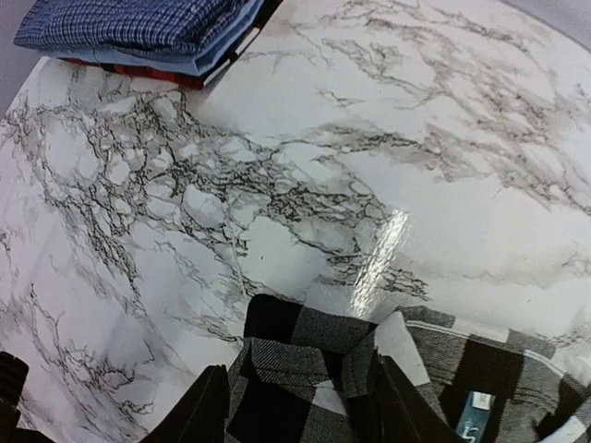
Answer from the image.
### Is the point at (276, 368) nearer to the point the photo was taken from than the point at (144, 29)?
Yes

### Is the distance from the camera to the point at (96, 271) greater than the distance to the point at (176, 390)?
Yes

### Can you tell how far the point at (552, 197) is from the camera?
~183 mm

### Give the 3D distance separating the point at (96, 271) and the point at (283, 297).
~156 mm

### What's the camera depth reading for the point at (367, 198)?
~206 mm

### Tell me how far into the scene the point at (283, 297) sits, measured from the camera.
~199 mm

